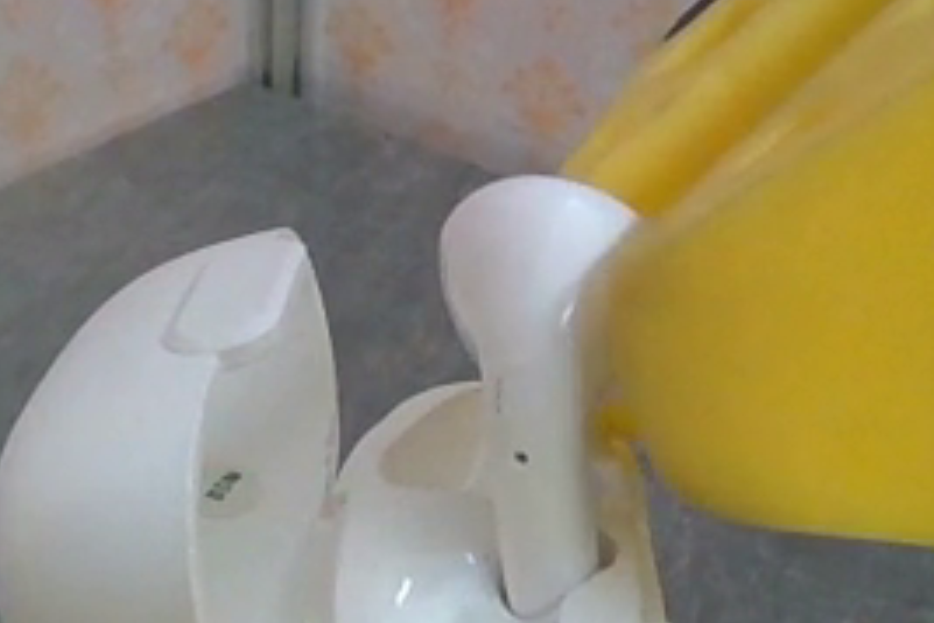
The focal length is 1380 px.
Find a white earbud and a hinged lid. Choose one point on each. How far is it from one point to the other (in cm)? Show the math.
White earbud: at (526, 239), depth ≈ 7.9 cm
Hinged lid: at (169, 463), depth ≈ 6.9 cm
Gap in the image plane ≈ 2.2 cm
Depth gap = 7.9 - 6.9 = 1.0 cm
Straight-line distance = √(gap in the image plane² + depth gap²) = √(2.2² + 1.0²) = 2.4 cm
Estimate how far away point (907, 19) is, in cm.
7.4
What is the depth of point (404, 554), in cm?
8.2
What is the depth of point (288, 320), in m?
0.086
